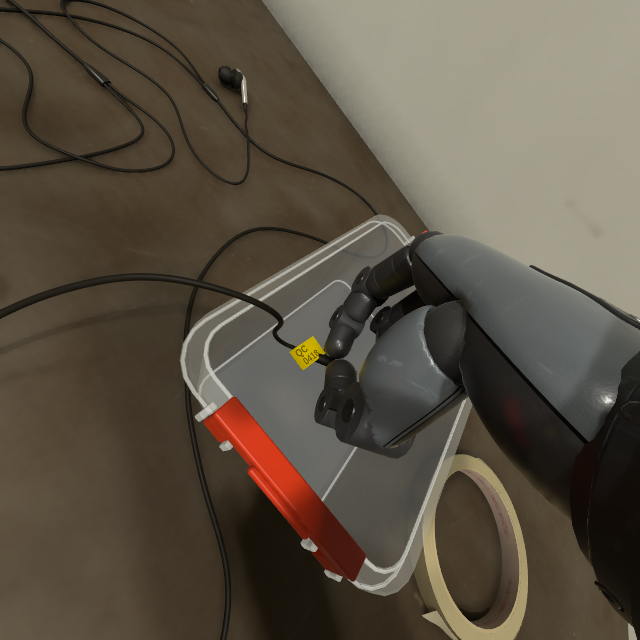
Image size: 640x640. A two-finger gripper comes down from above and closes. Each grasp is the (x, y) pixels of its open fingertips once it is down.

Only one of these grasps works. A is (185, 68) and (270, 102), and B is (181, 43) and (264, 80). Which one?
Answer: A

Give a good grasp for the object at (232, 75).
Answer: [[188, 63], [269, 105]]

